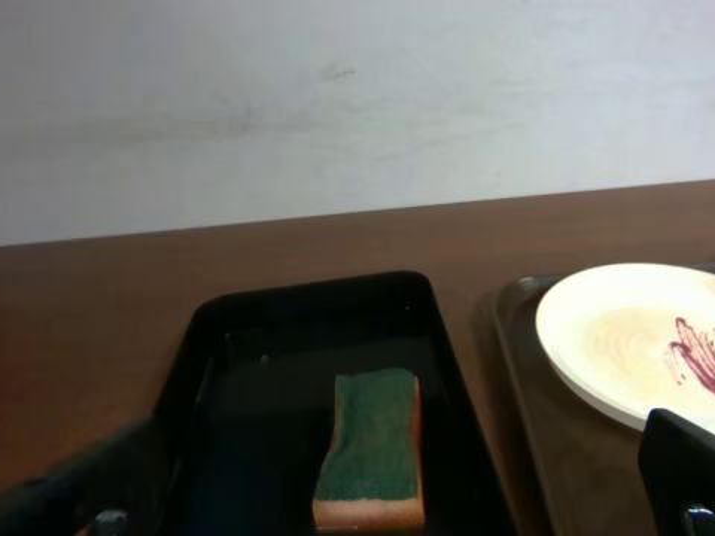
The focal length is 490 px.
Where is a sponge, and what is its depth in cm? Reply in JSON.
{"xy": [373, 445], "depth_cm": 26.7}
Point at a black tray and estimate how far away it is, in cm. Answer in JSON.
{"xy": [315, 298], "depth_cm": 39.7}
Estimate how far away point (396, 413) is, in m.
0.286
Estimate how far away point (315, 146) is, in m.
0.589
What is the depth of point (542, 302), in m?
0.379
